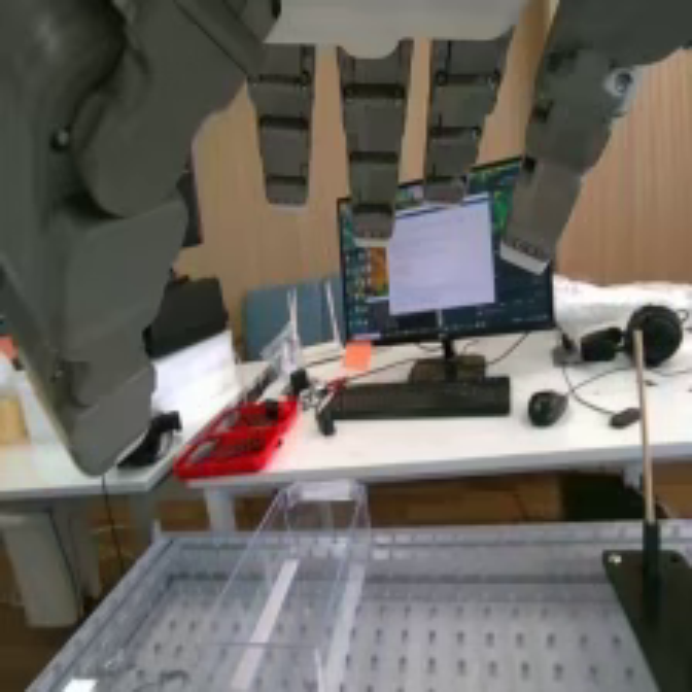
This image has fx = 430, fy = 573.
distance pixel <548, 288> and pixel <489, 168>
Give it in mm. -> 267 mm
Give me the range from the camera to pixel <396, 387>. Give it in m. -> 1.085 m
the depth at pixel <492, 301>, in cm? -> 106.2 cm
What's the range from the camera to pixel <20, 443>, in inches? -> 50.2 in
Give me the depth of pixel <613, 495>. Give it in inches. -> 41.5 in
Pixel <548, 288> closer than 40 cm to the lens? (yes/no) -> no
